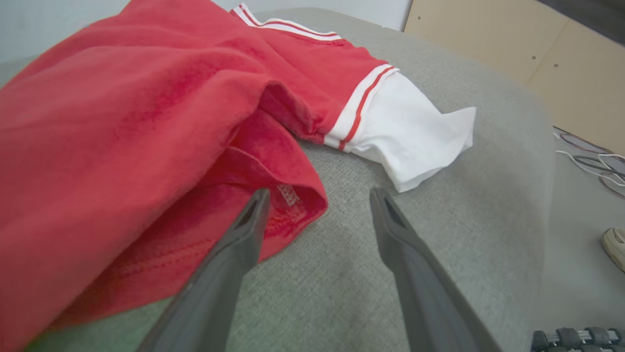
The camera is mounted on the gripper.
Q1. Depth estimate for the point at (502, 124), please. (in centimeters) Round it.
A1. It's about 23 cm away.

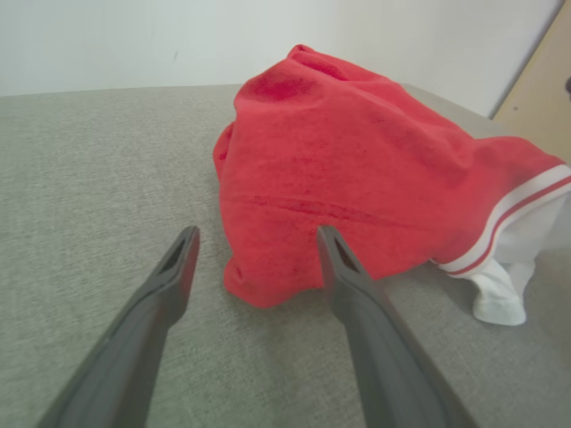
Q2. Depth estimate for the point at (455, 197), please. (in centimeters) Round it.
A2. It's about 17 cm away.

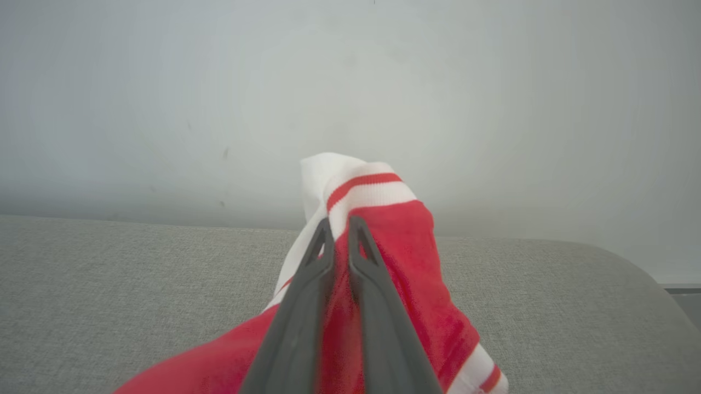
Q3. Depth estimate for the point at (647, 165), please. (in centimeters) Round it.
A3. It's about 34 cm away.

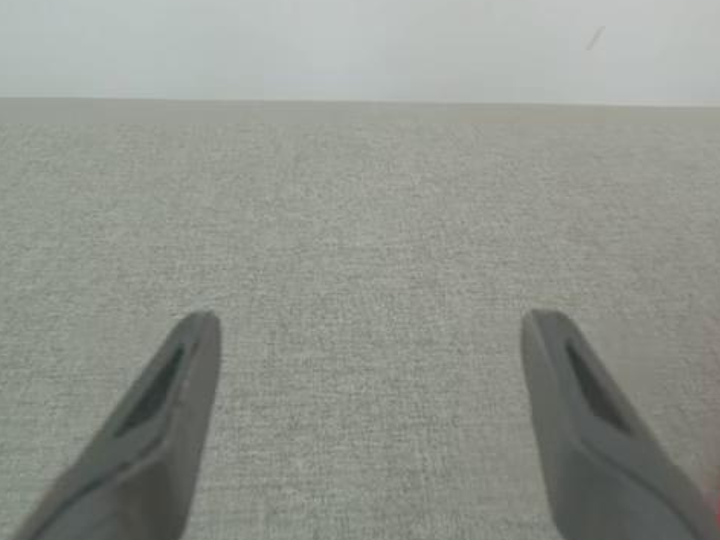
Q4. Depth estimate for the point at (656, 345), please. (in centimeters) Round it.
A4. It's about 24 cm away.

